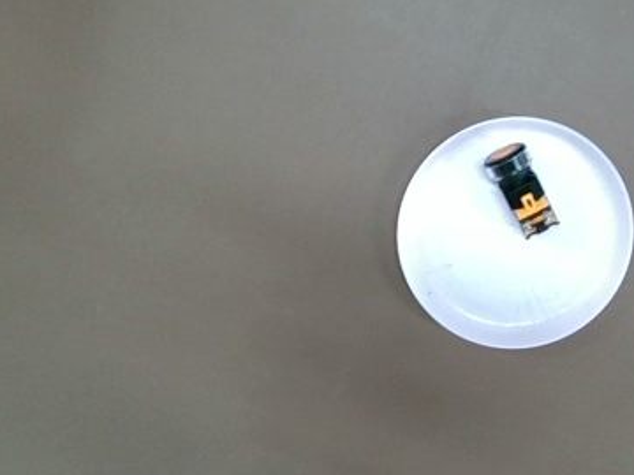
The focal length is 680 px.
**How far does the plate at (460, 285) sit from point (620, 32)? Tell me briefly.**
About 23.2 centimeters apart.

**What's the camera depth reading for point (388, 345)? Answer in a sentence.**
Its depth is about 57.1 centimeters.

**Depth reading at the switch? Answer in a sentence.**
It's about 50.0 centimeters away.

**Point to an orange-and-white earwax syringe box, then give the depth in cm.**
I can't tell, because I don't see any orange-and-white earwax syringe box.

